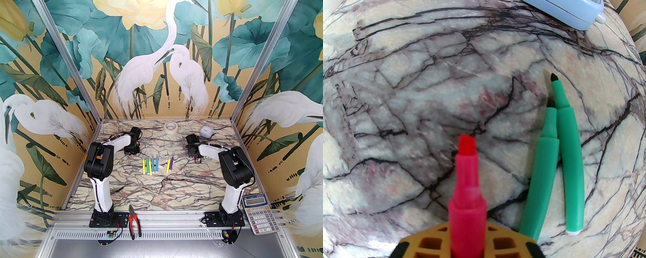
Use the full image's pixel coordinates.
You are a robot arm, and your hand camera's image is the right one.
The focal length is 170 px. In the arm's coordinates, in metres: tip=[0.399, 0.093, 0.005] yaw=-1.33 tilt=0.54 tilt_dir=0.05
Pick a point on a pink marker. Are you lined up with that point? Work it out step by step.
Pink marker: pixel (466, 186)
Going straight down, the gripper lands at: (472, 214)
Offset right in the image ≈ -0.007 m
Offset up in the image ≈ 0.027 m
Image right, in the arm's axes = (cos(yaw), sin(yaw)) = (cos(-1.33), sin(-1.33)) = (0.238, -0.971)
Image up, in the arm's axes = (-sin(yaw), cos(yaw)) = (0.971, 0.238)
Move = offset right × image right + offset up × image up = -0.007 × (0.238, -0.971) + 0.027 × (0.971, 0.238) = (0.025, 0.013) m
Goal = tip + move = (0.399, 0.093) + (0.025, 0.013) = (0.424, 0.106) m
Distance to move = √(0.025² + 0.013²) = 0.028 m
Lined up (within 0.02 m)? 0.028 ≥ 0.02, so no
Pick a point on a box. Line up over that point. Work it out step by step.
Box: pixel (565, 10)
Going straight down, the gripper lands at: (472, 214)
Offset right in the image ≈ 0.077 m
Offset up in the image ≈ 0.147 m
Image right, in the arm's axes = (cos(yaw), sin(yaw)) = (cos(-1.33), sin(-1.33)) = (0.238, -0.971)
Image up, in the arm's axes = (-sin(yaw), cos(yaw)) = (0.971, 0.238)
Move = offset right × image right + offset up × image up = 0.077 × (0.238, -0.971) + 0.147 × (0.971, 0.238) = (0.161, -0.040) m
Goal = tip + move = (0.399, 0.093) + (0.161, -0.040) = (0.560, 0.053) m
Distance to move = √(0.161² + (-0.040)²) = 0.166 m
Lined up to begin with (within 0.02 m)? 0.166 ≥ 0.02, so no
